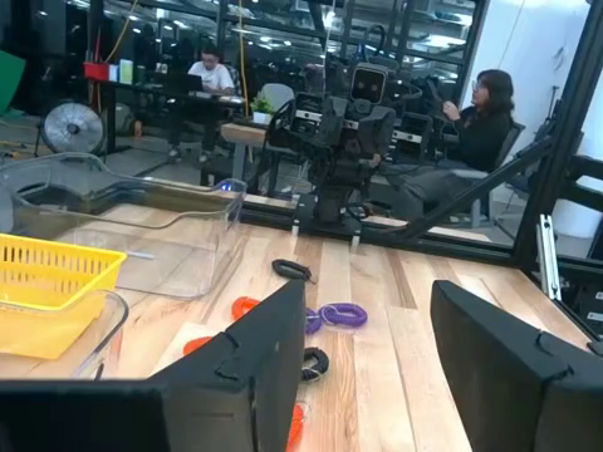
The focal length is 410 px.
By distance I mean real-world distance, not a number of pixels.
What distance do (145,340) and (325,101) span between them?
370 mm

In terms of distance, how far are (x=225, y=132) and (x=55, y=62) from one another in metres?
3.343

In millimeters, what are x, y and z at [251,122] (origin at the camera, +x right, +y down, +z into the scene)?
(-246, -524, 2089)

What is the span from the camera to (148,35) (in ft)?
13.596

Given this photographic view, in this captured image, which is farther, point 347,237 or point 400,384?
point 347,237

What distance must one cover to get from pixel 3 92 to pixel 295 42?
116.63 inches

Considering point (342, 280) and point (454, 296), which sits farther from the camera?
point (342, 280)

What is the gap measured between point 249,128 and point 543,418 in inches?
81.46

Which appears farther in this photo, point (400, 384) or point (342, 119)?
point (342, 119)

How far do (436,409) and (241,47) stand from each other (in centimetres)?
412.0

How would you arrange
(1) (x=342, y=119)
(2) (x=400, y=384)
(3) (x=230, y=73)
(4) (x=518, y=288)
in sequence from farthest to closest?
(3) (x=230, y=73) → (4) (x=518, y=288) → (1) (x=342, y=119) → (2) (x=400, y=384)

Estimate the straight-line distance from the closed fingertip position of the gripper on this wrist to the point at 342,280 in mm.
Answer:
484

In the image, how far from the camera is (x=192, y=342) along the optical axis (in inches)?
15.75

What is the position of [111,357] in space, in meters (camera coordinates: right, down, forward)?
(-0.166, 0.115, 0.368)

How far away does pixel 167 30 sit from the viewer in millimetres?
4105

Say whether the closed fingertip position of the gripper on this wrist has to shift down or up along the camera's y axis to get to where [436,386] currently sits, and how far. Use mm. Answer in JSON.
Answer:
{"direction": "down", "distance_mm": 138}

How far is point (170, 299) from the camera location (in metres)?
0.478

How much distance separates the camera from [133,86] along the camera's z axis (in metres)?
4.182

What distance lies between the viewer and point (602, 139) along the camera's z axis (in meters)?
2.439

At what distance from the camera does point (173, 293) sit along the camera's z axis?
48.9cm

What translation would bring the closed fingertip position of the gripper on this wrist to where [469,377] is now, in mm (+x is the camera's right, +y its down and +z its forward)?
(16, 11, -27)

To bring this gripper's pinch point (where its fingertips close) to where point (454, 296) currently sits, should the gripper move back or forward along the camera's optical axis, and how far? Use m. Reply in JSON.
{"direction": "back", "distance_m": 0.017}

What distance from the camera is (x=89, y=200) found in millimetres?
686

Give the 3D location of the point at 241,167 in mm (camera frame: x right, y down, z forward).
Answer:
(-304, -303, 2147)

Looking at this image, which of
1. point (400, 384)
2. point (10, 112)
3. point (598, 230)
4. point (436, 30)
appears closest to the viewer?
point (400, 384)

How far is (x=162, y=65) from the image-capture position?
4170 millimetres

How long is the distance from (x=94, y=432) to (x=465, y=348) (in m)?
0.070
